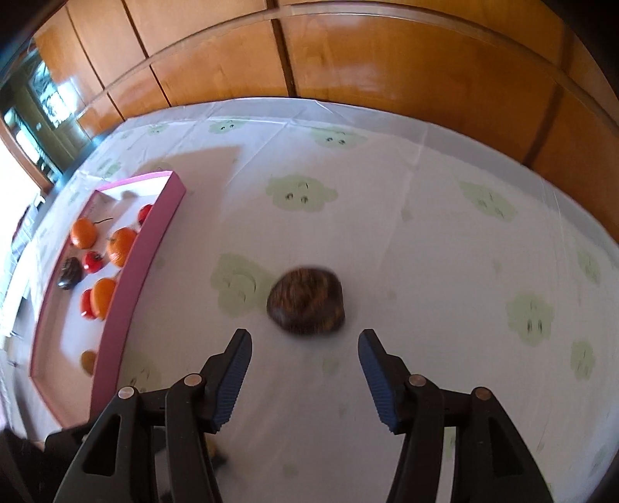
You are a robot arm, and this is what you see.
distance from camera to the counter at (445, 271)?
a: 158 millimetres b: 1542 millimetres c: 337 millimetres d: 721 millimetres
a
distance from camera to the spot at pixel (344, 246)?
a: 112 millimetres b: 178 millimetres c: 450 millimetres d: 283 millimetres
b
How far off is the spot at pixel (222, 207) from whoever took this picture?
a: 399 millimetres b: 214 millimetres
b
